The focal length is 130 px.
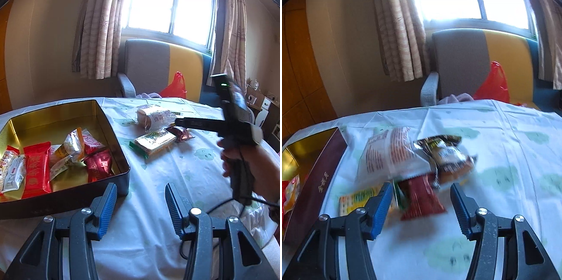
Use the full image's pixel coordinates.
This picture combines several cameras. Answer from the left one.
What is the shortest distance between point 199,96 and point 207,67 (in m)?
0.35

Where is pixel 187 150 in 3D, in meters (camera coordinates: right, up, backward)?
(0.109, -0.023, -0.292)

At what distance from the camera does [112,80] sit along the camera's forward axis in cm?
125.0

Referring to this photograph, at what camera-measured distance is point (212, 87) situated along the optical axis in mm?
1195

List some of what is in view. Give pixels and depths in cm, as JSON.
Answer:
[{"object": "rectangular tin box", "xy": [120, 148], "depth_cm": 19.0}]

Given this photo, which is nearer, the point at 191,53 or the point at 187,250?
the point at 187,250

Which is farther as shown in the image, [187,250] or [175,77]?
[175,77]

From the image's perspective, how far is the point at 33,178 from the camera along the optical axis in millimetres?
149

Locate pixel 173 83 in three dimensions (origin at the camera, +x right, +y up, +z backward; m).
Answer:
(0.213, 0.369, -0.776)

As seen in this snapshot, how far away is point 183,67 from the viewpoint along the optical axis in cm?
106.2

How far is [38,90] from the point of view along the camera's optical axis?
3.616 ft

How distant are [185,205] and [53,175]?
0.20 meters

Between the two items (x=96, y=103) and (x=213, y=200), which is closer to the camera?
(x=213, y=200)

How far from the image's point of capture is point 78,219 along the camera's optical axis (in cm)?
6.2

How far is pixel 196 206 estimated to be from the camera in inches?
6.98

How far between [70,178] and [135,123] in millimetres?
222

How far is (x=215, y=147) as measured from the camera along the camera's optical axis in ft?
1.04

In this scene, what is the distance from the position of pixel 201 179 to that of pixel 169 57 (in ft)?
3.74
